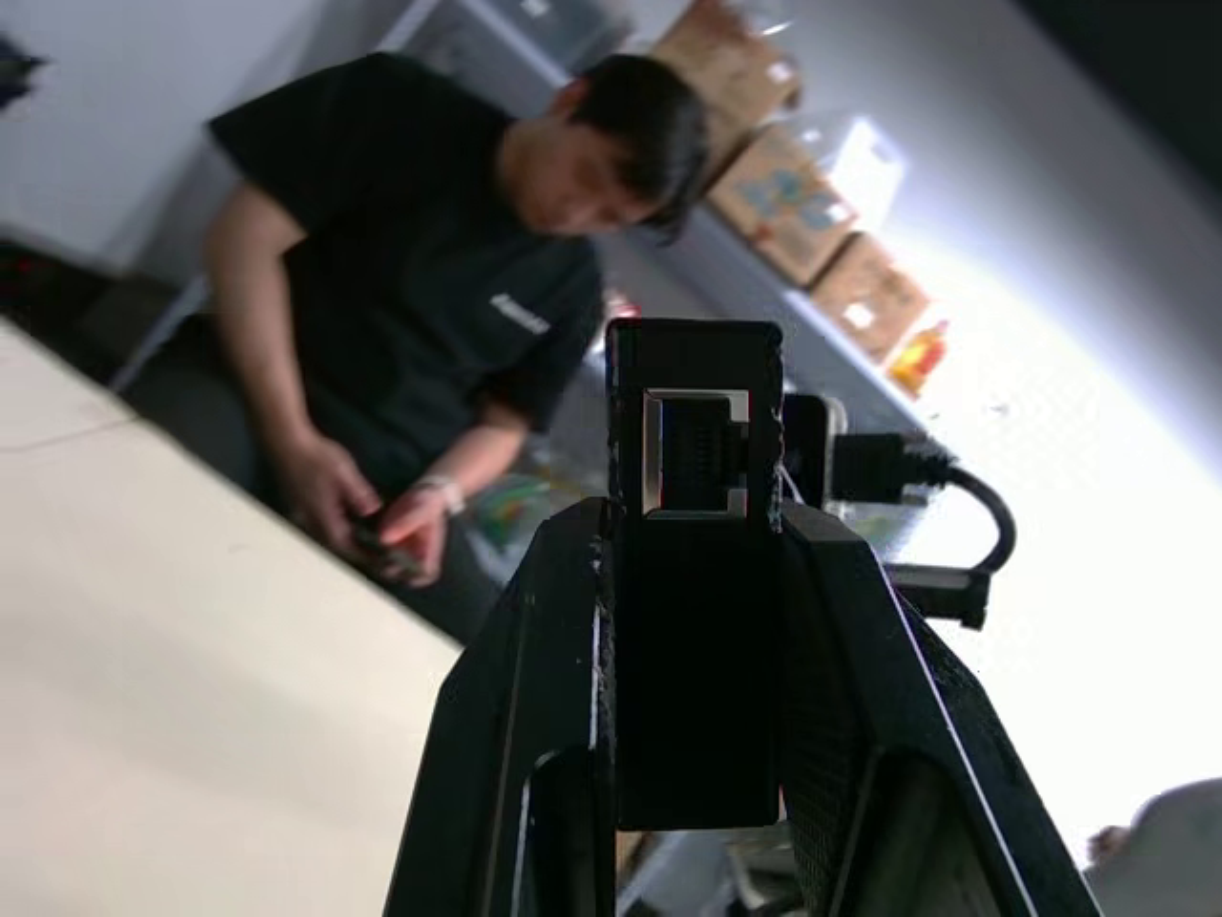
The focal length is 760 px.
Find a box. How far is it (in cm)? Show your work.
Pixel: (875, 304)
Opposite edges: (834, 262), (908, 331)
Span in the image = √((908 − 834)² + (331 − 262)²) = 101 px
True span ≈ 20.6 cm
Depth = focal length × true span / span in the image = 760 × 20.6 / 101 = 155.0 cm
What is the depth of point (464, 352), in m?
1.037
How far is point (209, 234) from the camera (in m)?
0.872
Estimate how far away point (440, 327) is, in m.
0.991
